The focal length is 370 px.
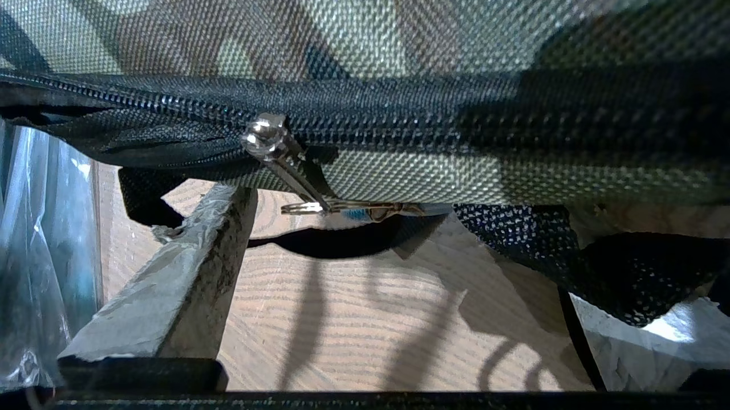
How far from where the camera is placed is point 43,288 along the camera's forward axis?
0.437 metres

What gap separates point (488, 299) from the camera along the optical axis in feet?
0.688

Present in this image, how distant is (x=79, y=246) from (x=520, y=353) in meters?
0.490

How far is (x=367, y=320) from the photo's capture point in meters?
0.255

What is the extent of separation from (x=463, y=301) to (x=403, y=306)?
41mm

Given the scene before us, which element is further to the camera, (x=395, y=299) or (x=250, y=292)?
(x=250, y=292)

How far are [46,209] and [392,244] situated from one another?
446 millimetres

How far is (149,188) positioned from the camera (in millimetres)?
121

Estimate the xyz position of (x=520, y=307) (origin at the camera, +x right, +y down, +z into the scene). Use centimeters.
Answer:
(8.5, 5.4, 20.1)

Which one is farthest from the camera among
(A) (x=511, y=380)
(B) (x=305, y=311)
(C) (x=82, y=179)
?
(C) (x=82, y=179)

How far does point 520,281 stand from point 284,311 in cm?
18.3

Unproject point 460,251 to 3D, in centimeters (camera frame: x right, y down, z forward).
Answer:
(5.6, 2.5, 21.6)

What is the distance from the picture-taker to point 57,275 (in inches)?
17.20

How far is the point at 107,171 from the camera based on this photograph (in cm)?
43.0

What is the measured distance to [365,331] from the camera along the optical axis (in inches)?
10.09

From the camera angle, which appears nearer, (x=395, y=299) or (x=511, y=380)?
(x=511, y=380)

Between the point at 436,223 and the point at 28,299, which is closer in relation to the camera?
the point at 436,223

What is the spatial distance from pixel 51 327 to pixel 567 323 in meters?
0.556

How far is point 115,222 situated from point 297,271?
0.946 ft

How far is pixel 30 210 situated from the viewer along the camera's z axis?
0.437 m

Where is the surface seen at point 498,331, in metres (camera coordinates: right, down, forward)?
(0.076, 0.069, 0.209)

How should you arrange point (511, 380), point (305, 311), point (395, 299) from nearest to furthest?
point (511, 380) → point (395, 299) → point (305, 311)

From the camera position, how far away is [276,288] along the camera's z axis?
29.8cm
